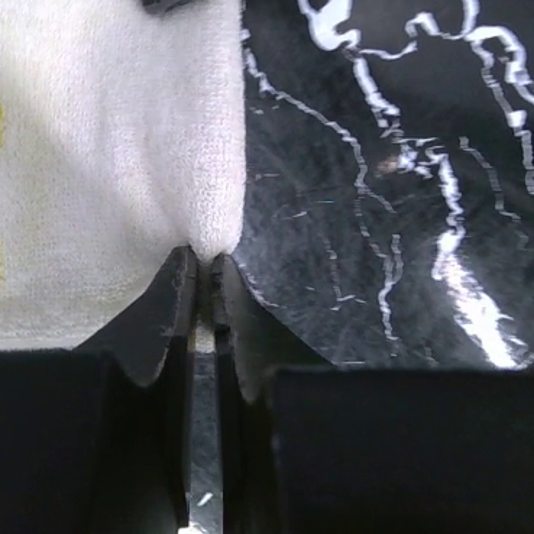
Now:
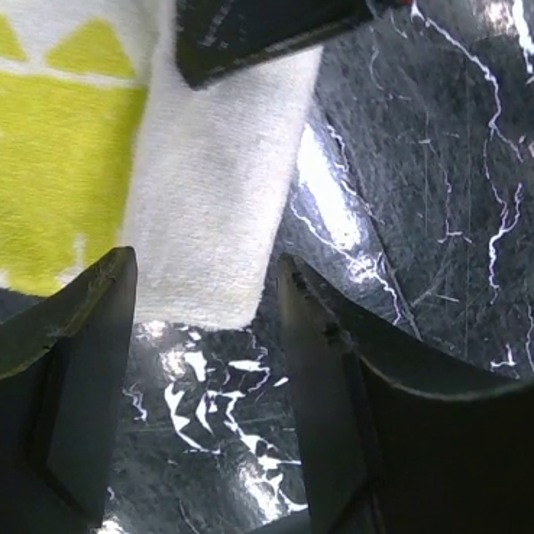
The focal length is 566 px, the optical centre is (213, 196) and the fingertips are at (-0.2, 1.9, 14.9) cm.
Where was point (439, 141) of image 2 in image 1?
[314, 210]
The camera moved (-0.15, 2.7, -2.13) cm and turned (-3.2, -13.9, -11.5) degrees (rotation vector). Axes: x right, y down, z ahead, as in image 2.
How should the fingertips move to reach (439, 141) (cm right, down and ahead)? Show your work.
In image 1: (314, 210)
Lens distortion: small
With the camera's turn undone = (314, 210) rotated by (3.2, 13.9, 11.5) degrees = (462, 214)
Disparity in y = 214 - 141 = 73 px
Pixels from centre = 214 - 196 = 18 px
Depth = (focal length · move down - pixels from centre · move ahead) / disparity = (566 · 2.7 - 18 · (-2.13)) / 73 = (1528.2 - (-38.34)) / 73 = 1566.54 / 73 = 21.5 cm
Right of the camera = (x - centre x) · depth / focal length = (439 - 213) · 21.5 / 566 = 8.6 cm
Down from the camera = (y - centre y) · depth / focal length = (141 - 196) · 21.5 / 566 = -2.1 cm
Offset = (right, down, depth) - fingertips = (8.6, -2.1, 21.5) - (-0.2, 1.9, 14.9) = (8.8, -4.0, 6.6) cm
Is that point where the fingertips would close? no
